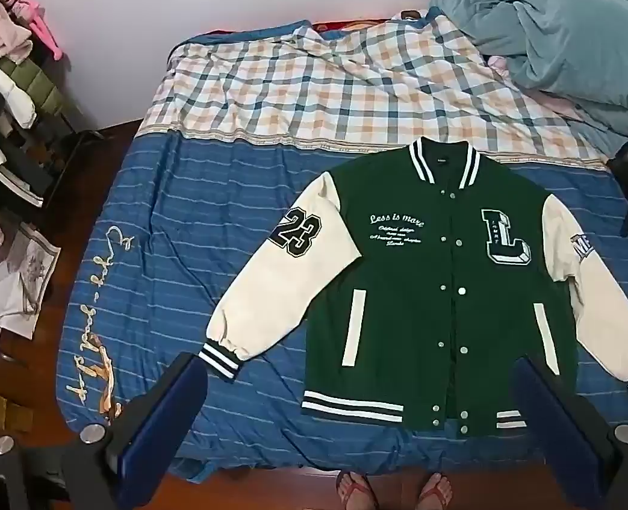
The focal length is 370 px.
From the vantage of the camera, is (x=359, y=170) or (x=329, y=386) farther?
(x=359, y=170)

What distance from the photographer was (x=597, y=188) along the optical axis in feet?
2.171

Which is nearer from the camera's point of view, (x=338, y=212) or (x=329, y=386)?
(x=329, y=386)

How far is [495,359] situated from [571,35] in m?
0.736

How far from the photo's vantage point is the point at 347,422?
531 mm

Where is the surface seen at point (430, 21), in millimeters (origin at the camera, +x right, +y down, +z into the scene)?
(339, -721, 928)

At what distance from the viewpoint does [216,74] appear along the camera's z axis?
101.8 cm

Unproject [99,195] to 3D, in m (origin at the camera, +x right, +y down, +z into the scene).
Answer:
(-1.025, -0.268, 1.518)

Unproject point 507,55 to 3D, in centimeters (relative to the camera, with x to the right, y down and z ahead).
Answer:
(50.9, -54.6, 79.2)

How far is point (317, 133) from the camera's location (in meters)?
0.849

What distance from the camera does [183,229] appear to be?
2.528ft

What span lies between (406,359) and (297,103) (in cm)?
68.9

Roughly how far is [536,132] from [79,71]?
1.868 metres

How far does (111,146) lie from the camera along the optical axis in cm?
166.9

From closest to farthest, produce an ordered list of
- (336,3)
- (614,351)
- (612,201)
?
(614,351) < (612,201) < (336,3)

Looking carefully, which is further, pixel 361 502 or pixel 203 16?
pixel 203 16

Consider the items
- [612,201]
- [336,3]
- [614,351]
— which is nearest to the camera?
[614,351]

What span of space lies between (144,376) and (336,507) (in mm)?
610

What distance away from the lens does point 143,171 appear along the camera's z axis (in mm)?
856

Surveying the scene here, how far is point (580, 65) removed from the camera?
0.594 metres

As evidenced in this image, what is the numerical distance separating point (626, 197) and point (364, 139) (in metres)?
0.660

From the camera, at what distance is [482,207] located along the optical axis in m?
0.682

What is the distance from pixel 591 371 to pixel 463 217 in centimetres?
39.0
